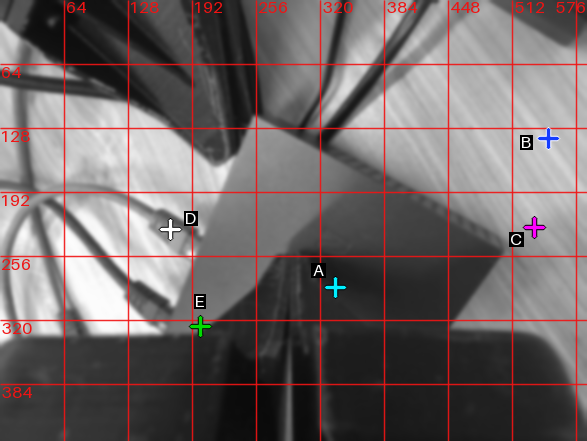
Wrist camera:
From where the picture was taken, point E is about 17.5 centimeters away.
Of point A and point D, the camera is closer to point A.
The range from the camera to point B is 13.6 centimeters.
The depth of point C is 14.2 centimeters.
